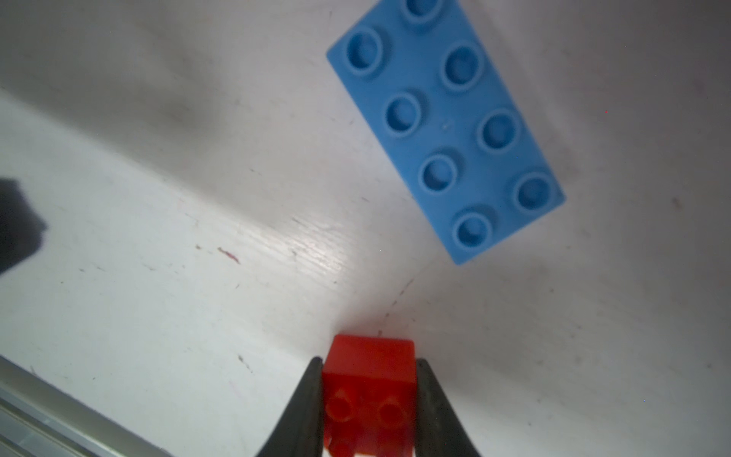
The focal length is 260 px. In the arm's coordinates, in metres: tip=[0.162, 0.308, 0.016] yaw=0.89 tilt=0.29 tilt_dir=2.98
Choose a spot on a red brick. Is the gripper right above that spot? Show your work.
Red brick: at (370, 395)
Going straight down, the gripper lands at: (366, 373)
Error right in the picture ≈ 0.003 m
Error up in the picture ≈ 0.003 m
Picture right, in the arm's axes = (cos(yaw), sin(yaw)) = (cos(0.89), sin(0.89)) = (0.629, 0.777)
Picture up, in the arm's axes = (-sin(yaw), cos(yaw)) = (-0.777, 0.629)
Move = error right × picture right + error up × picture up = 0.003 × (0.629, 0.777) + 0.003 × (-0.777, 0.629) = (0.000, 0.004) m
Goal = tip + move = (0.162, 0.308) + (0.000, 0.004) = (0.162, 0.312) m
Distance to move = √(0.000² + 0.004²) = 0.004 m
Lined up (within 0.02 m)? 0.004 < 0.02, so yes
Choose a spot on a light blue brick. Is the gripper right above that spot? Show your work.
Light blue brick: at (446, 127)
Going straight down, the gripper lands at: (366, 373)
Error right in the picture ≈ 0.021 m
Error up in the picture ≈ 0.079 m
Picture right, in the arm's axes = (cos(yaw), sin(yaw)) = (cos(0.89), sin(0.89)) = (0.629, 0.777)
Picture up, in the arm's axes = (-sin(yaw), cos(yaw)) = (-0.777, 0.629)
Move = error right × picture right + error up × picture up = 0.021 × (0.629, 0.777) + 0.079 × (-0.777, 0.629) = (-0.048, 0.066) m
Goal = tip + move = (0.162, 0.308) + (-0.048, 0.066) = (0.114, 0.374) m
Distance to move = √((-0.048)² + 0.066²) = 0.082 m
Lined up (within 0.02 m)? 0.082 ≥ 0.02, so no
